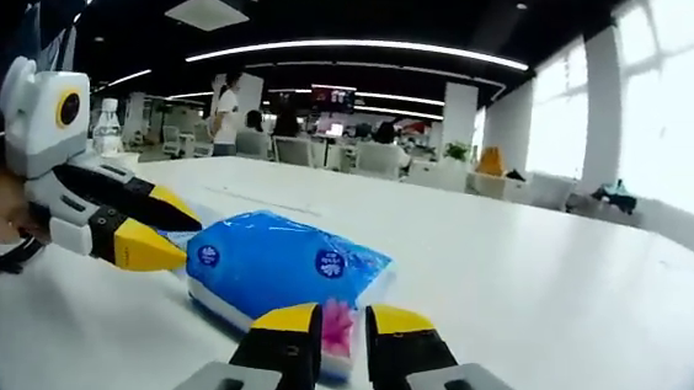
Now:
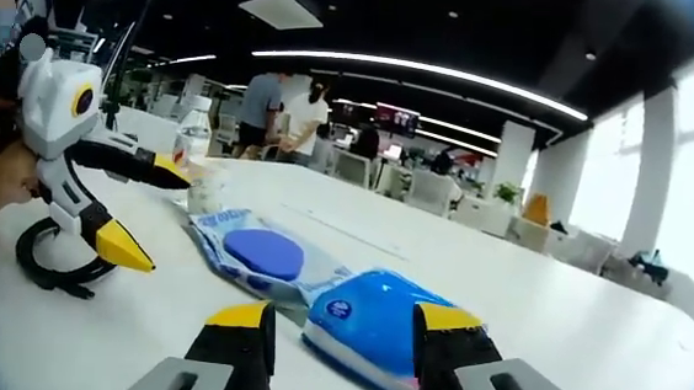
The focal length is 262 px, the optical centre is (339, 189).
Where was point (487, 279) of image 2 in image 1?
[413, 221]
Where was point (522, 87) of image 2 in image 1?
[456, 47]
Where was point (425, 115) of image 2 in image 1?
[363, 90]
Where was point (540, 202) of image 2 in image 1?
[492, 154]
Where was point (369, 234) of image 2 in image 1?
[283, 198]
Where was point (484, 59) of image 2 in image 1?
[414, 26]
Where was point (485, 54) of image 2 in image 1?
[414, 21]
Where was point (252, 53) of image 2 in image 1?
[186, 60]
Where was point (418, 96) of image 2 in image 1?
[354, 73]
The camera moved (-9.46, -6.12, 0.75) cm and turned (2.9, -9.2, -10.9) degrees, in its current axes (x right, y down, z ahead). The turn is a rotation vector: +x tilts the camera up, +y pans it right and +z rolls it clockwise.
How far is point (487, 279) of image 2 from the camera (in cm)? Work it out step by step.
Same point in image 1: (413, 221)
Lens distortion: too large to triangulate
Depth by eye ≈ 42.3 cm
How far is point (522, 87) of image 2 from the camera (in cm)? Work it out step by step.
Same point in image 1: (456, 47)
Lens distortion: too large to triangulate
Depth by eye ≈ 341.3 cm
